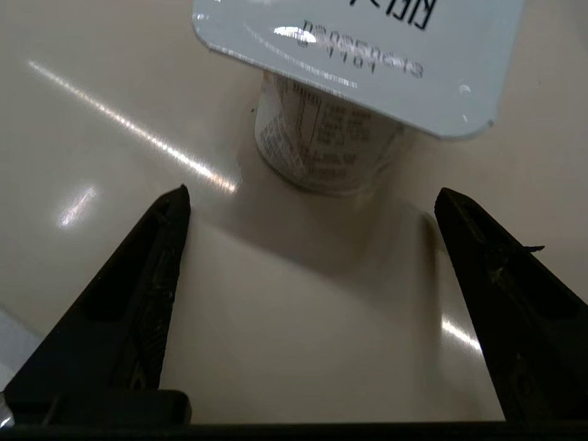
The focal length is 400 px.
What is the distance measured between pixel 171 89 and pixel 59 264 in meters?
0.078

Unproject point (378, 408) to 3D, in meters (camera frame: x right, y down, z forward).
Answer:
(0.026, 0.059, 0.127)

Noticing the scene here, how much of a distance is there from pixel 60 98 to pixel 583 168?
0.208 m

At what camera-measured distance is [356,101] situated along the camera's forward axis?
9.1 centimetres

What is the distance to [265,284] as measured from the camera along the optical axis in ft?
0.448

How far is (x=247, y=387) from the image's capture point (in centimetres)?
12.5

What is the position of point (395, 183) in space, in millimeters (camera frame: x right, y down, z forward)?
(38, -14, 154)

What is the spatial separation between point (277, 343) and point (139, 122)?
9.7cm

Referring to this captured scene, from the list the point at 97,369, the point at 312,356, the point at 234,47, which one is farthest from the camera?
the point at 312,356

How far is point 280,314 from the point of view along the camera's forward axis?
13.4cm

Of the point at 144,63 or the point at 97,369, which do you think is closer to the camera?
the point at 97,369

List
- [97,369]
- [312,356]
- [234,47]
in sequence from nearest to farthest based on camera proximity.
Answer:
[97,369] → [234,47] → [312,356]

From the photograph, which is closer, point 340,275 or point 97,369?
point 97,369

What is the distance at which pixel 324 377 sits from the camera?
0.128 meters

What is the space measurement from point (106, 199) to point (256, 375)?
8.0 centimetres

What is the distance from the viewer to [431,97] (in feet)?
0.298

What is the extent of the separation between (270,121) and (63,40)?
0.102 meters

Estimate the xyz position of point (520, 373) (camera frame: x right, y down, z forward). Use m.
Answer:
(0.046, 0.031, 0.082)

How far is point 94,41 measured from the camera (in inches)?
6.44

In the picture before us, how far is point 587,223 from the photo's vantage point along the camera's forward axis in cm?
15.5

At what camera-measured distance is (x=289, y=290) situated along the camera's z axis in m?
0.137

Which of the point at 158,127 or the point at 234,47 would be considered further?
the point at 158,127

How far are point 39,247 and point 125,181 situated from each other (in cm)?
3.6
